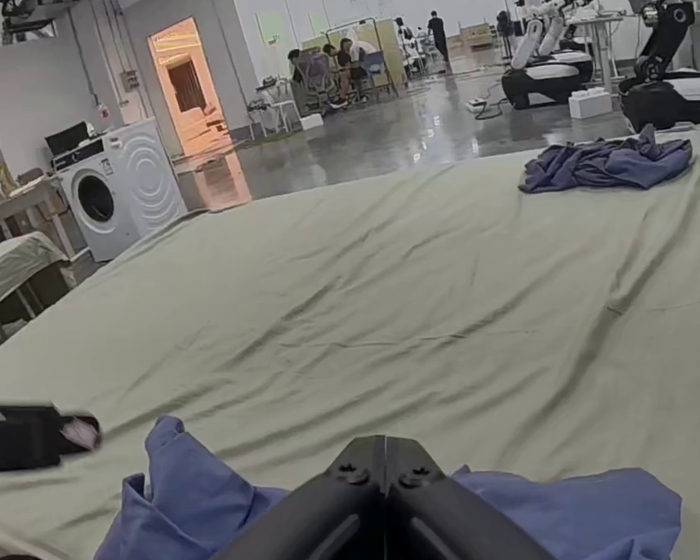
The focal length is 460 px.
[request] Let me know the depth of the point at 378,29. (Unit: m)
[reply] 6.44
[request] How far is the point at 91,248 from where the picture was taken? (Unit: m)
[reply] 3.06
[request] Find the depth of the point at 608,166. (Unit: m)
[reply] 0.76
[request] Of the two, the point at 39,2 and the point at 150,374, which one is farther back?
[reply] point at 39,2
